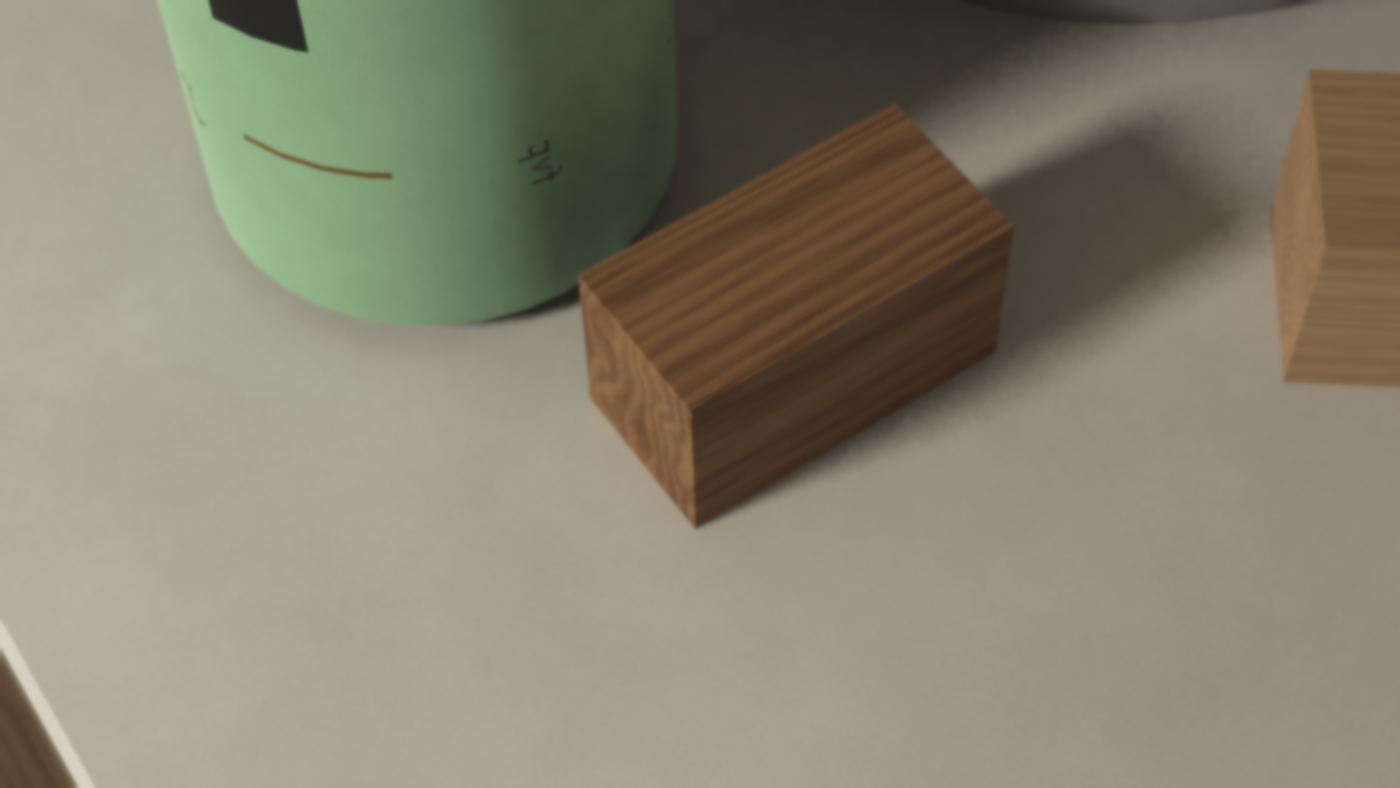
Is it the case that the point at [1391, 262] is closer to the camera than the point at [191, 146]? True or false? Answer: true
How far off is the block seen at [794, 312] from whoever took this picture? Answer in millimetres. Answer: 397 mm
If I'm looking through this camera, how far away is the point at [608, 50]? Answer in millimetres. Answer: 399 mm
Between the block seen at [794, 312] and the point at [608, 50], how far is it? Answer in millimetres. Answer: 53 mm
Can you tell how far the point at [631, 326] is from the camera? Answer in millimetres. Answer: 396 mm
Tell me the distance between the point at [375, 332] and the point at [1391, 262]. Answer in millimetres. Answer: 177 mm
